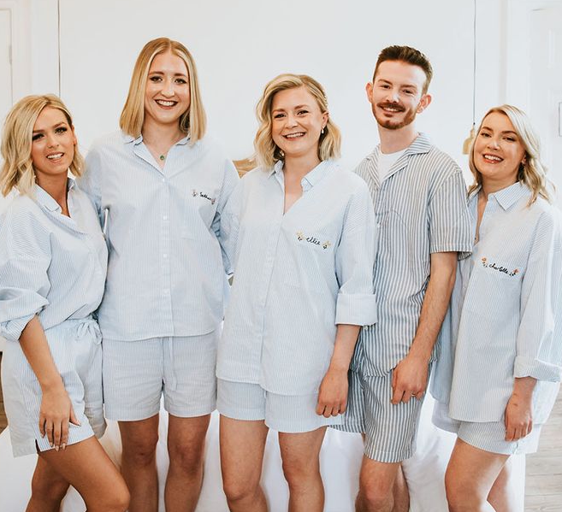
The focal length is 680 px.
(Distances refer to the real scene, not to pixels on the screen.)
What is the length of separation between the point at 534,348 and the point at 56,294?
124cm

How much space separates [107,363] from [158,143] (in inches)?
25.8

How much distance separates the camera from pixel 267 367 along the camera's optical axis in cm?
182

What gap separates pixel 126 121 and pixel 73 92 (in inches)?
110

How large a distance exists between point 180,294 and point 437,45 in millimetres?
3289

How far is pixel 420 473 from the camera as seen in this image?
84.1 inches

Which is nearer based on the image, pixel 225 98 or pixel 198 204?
pixel 198 204

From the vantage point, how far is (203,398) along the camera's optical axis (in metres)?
1.98

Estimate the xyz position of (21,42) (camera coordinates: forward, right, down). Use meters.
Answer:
(4.41, -1.70, -1.40)

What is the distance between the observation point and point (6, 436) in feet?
7.28

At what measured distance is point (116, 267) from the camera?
6.34ft

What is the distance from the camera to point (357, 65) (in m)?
4.53

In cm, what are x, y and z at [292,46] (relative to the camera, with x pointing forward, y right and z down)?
(451, 8, -139)

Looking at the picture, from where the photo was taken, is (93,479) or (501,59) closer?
(93,479)

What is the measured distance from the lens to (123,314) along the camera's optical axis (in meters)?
1.90

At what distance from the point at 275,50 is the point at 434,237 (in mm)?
3009

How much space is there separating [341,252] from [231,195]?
16.9 inches

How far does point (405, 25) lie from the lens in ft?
14.8

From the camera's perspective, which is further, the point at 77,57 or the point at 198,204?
the point at 77,57

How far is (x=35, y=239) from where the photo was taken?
1.73m

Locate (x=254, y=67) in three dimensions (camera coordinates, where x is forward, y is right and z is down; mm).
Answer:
(4517, -177, -1253)
